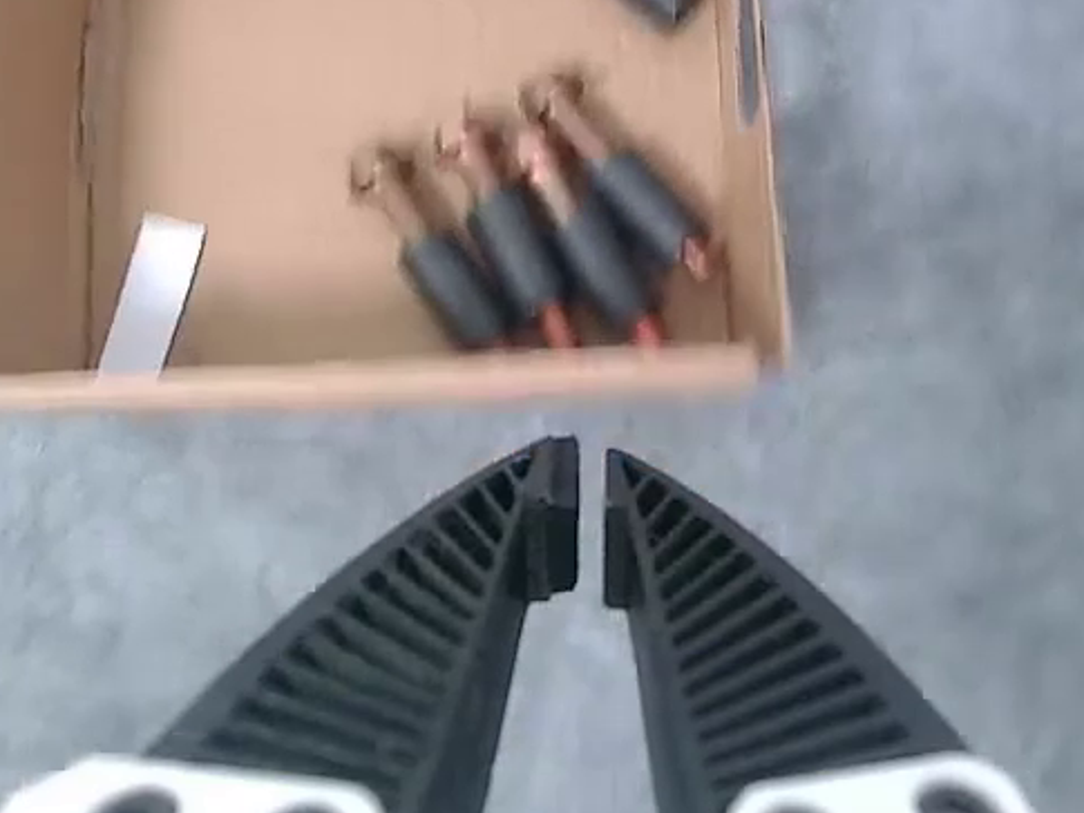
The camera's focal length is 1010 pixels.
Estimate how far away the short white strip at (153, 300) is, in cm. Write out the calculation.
Physical size ≈ 1.8 cm
Opposite edges: (121, 291), (184, 310)
Apparent size = √((184 - 121)² + (310 - 291)²) = 66 px
Distance from the camera = focal length × physical size / apparent size = 1010 × 1.8 / 66 = 27.5 cm
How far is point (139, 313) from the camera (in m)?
0.282
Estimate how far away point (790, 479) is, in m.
0.276
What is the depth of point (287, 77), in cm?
29.3
